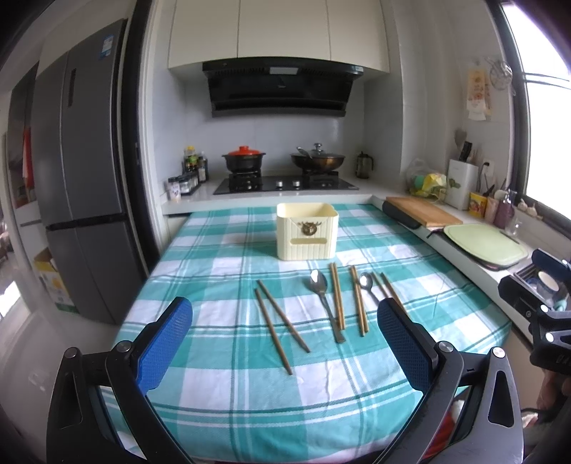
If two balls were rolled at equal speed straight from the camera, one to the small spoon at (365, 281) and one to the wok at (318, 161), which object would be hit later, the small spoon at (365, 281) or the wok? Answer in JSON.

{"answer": "the wok"}

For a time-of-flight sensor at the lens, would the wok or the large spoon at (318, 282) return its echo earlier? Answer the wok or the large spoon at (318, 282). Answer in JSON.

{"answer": "the large spoon"}

